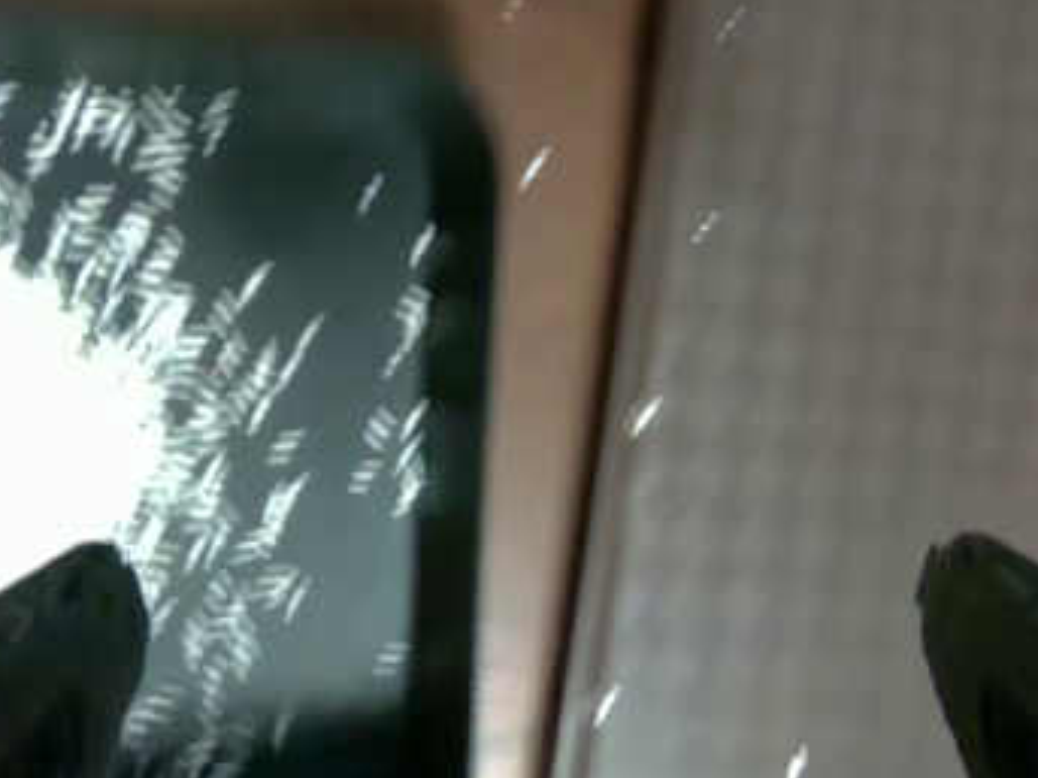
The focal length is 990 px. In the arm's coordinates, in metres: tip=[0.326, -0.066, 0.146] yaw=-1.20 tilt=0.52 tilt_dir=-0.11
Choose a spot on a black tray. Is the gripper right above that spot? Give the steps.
Black tray: pixel (346, 712)
Where the gripper would land: (362, 376)
Error right in the picture ≈ -0.004 m
Error up in the picture ≈ -0.084 m
Picture right, in the arm's axes = (cos(yaw), sin(yaw)) = (cos(-1.20), sin(-1.20)) = (0.362, -0.932)
Picture up, in the arm's axes = (-sin(yaw), cos(yaw)) = (0.932, 0.362)
Move = error right × picture right + error up × picture up = -0.004 × (0.362, -0.932) + (-0.084) × (0.932, 0.362) = (-0.080, -0.027) m
New position = tip + move = (0.326, -0.066) + (-0.080, -0.027) = (0.246, -0.093) m
Length of the move = √((-0.080)² + (-0.027)²) = 0.084 m
Lined up (within 0.02 m)? 0.084 ≥ 0.02, so no
